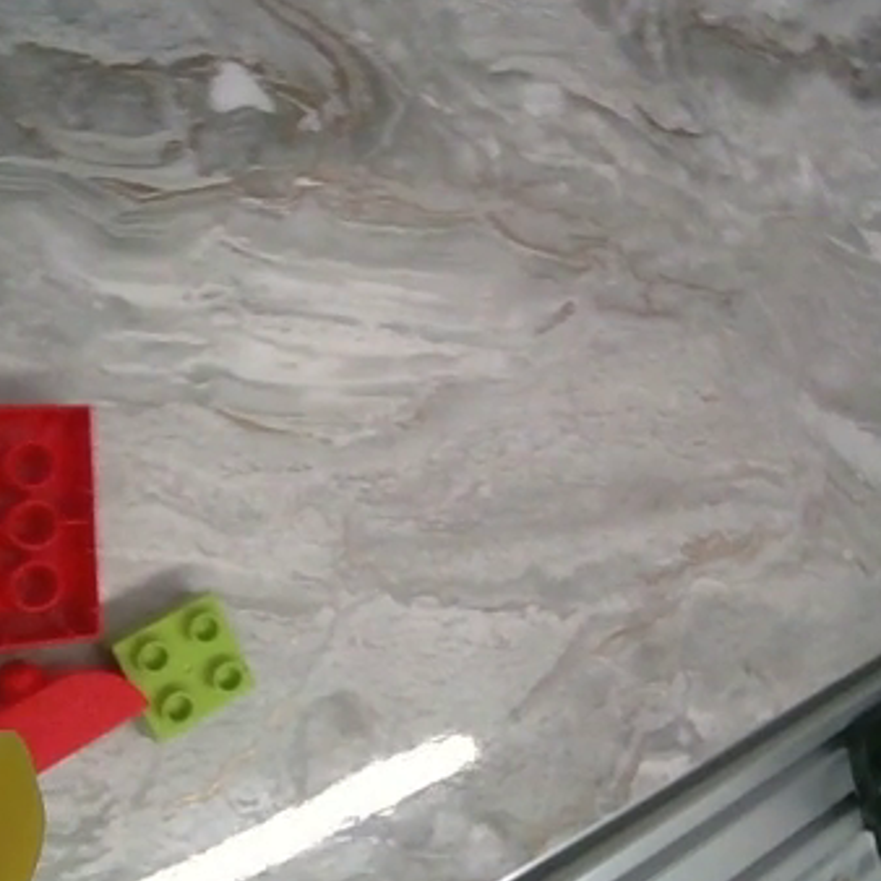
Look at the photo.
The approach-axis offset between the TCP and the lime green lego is 0.16 metres.
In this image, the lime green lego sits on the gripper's left.
